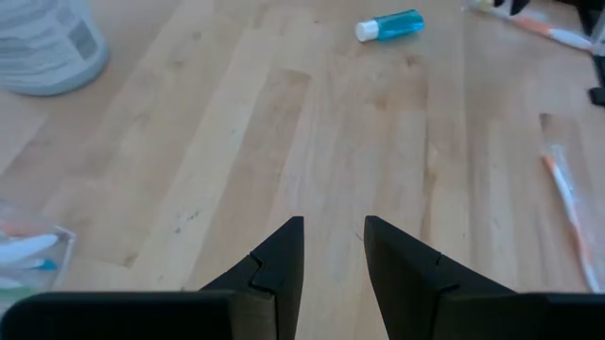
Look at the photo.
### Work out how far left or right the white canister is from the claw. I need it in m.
Left 0.230 metres

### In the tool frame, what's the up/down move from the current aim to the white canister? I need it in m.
Up 0.069 metres

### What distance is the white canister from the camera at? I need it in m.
0.264 metres

